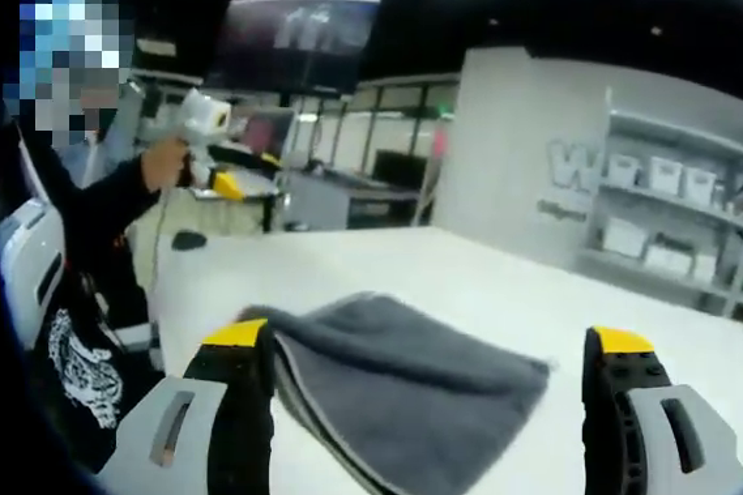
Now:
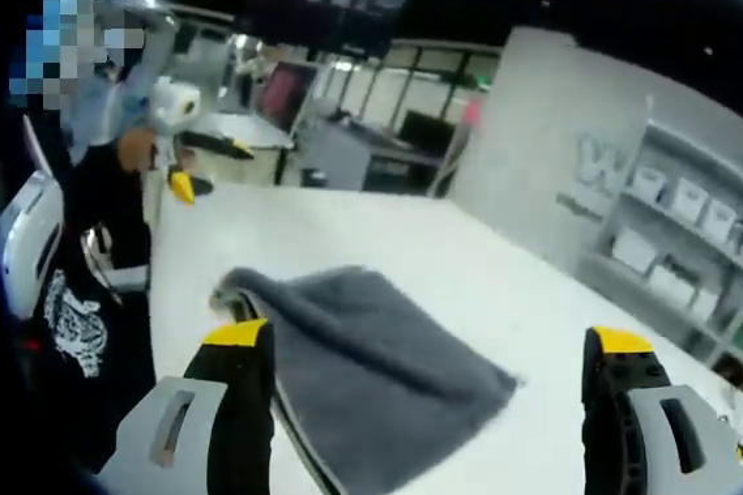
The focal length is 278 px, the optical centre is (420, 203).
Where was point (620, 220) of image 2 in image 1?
[604, 211]
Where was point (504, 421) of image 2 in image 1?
[548, 404]
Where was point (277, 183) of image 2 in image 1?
[267, 231]
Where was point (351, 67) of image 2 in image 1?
[316, 116]
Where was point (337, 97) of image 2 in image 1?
[306, 148]
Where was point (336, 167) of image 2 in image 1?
[317, 217]
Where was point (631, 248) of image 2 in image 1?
[620, 236]
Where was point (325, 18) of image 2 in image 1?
[294, 63]
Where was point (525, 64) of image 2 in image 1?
[484, 84]
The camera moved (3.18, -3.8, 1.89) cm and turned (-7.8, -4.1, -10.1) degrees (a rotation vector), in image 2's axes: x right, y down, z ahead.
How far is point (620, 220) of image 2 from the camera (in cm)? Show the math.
Match in image 1: (604, 211)
Lens distortion: too large to triangulate
Estimated depth ≈ 209.8 cm
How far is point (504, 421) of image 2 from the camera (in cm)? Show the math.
Match in image 1: (548, 404)
Lens distortion: too large to triangulate
Estimated depth ≈ 28.6 cm
